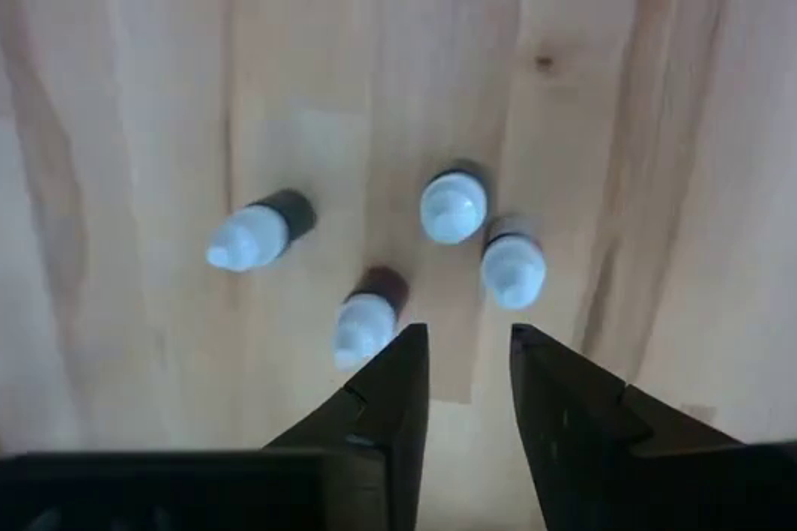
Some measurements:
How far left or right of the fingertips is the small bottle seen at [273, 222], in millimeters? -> Left by 58 mm.
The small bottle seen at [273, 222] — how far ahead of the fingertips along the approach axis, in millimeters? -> 44 mm.
